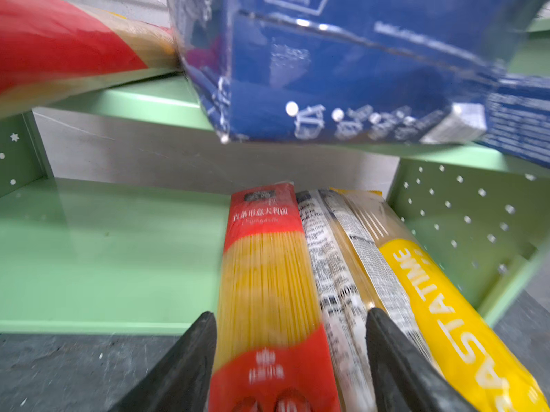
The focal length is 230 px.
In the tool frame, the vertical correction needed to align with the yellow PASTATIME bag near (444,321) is 6.4 cm down.
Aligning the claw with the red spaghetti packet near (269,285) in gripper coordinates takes 1.6 cm to the left and 5.1 cm down.
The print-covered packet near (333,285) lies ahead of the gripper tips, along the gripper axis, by 7.9 cm.
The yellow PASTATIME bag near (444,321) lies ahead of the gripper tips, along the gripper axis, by 4.9 cm.
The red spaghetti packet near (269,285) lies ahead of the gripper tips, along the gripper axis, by 7.0 cm.
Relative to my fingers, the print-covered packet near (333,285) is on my right.
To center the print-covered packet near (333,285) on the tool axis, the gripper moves 3.7 cm to the right and 6.1 cm down.
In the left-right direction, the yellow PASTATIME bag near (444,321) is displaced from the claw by 11.2 cm to the right.
